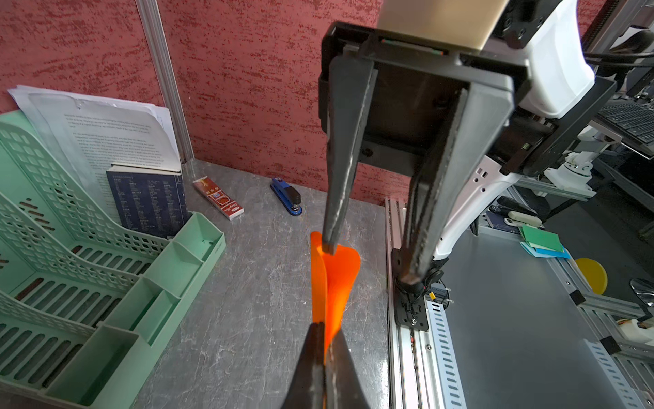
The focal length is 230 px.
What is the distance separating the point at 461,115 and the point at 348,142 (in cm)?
4.8

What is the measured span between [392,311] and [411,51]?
523mm

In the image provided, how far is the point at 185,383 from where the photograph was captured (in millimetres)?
383

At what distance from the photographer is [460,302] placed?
0.564 meters

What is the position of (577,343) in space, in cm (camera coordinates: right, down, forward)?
(58.5, 30.5, 53.1)

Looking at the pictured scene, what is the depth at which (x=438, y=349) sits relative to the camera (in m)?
0.477

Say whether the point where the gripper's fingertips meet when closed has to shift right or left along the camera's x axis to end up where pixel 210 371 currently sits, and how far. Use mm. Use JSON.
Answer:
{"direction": "left", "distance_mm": 198}

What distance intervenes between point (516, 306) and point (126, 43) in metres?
1.144

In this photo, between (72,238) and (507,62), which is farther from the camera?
(72,238)

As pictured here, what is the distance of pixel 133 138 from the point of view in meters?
0.440

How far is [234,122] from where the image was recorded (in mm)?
743

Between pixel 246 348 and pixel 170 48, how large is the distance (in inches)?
29.48

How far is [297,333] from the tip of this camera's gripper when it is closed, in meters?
0.422

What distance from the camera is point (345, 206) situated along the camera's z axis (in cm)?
9.8

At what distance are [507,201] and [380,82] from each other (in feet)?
3.119

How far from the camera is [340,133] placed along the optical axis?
10.1 centimetres

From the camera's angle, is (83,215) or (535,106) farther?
(83,215)

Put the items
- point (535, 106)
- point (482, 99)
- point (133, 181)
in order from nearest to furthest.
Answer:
point (482, 99)
point (535, 106)
point (133, 181)

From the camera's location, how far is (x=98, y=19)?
492 mm

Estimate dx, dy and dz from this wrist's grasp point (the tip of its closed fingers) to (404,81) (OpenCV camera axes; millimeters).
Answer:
(37, -104, 12)

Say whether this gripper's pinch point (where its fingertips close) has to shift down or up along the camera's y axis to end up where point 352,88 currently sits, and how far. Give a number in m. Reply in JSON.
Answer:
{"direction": "up", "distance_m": 0.098}

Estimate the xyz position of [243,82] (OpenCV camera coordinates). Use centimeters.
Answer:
(-23.7, -32.6, 66.7)

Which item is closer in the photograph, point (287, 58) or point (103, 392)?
point (103, 392)

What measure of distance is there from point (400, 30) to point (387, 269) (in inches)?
22.24

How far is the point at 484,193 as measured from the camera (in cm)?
36.9

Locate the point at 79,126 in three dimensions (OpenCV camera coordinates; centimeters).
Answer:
(-45.2, -13.1, 42.3)

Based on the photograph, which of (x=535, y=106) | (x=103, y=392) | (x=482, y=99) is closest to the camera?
(x=482, y=99)
